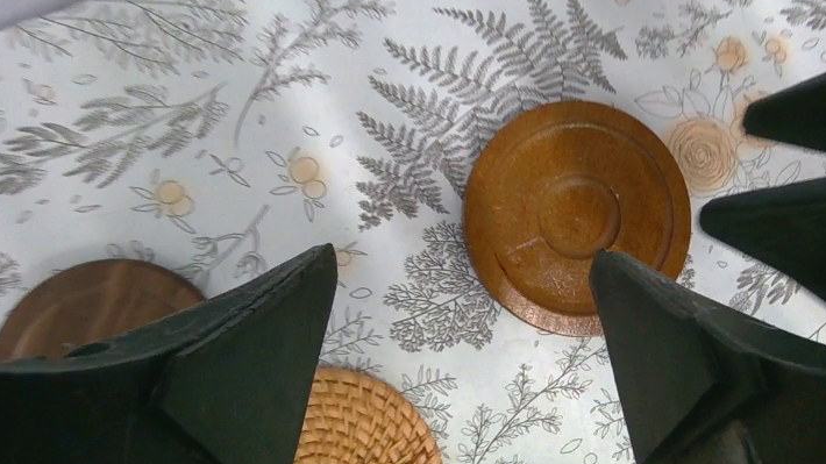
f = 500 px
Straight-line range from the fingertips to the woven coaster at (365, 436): 11.4 centimeters.
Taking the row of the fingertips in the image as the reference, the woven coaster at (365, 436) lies below it.
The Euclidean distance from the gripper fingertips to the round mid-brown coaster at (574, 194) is 10.2 centimeters.
